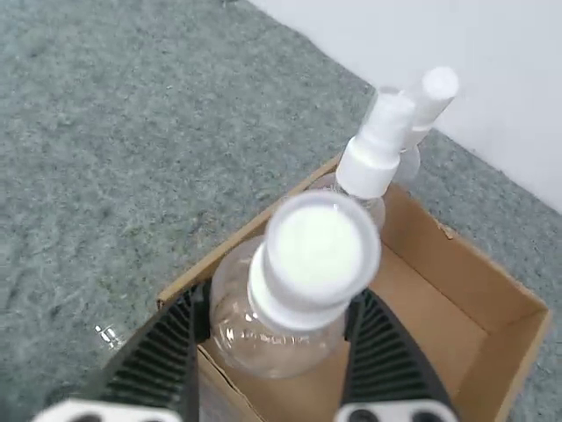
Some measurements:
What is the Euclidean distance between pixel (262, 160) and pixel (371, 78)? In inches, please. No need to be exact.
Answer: 6 inches.
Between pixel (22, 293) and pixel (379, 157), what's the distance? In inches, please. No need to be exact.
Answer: 10 inches.
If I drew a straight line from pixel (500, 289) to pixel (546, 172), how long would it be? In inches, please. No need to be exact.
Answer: 7 inches.
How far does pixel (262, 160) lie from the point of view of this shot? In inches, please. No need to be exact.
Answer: 14 inches.
